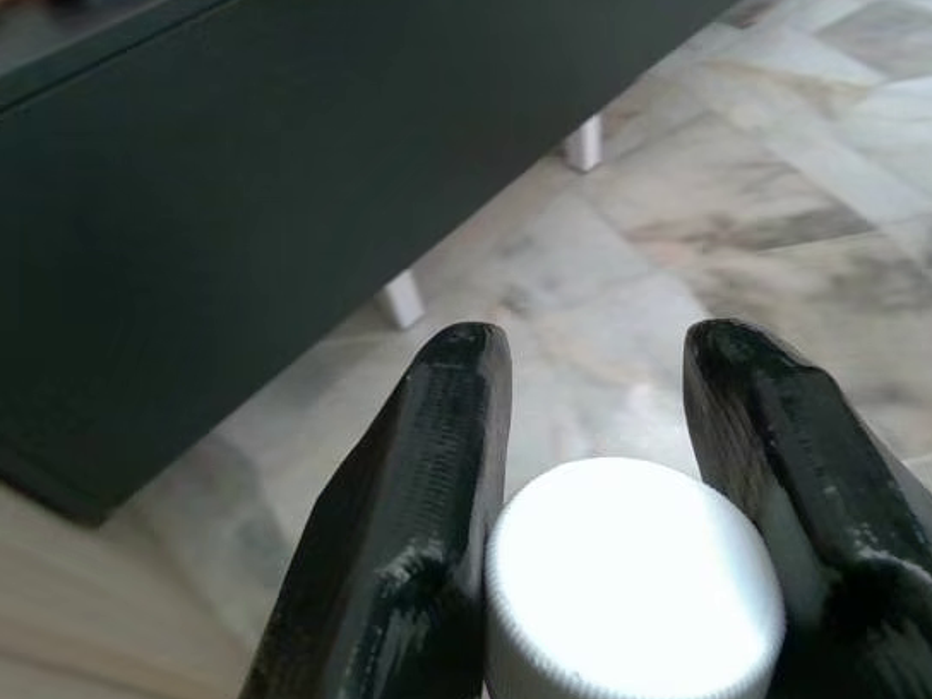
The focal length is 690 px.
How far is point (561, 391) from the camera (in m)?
0.869
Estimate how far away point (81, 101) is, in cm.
38.2
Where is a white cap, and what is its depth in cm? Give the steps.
Pixel: (633, 579)
Edges: (487, 582), (776, 582)
Apparent size = 776 - 487 = 289 px
True size: about 2.6 cm
Depth = focal length * true size / apparent size = 690 * 2.6 / 289 = 6.2 cm
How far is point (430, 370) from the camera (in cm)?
7.5
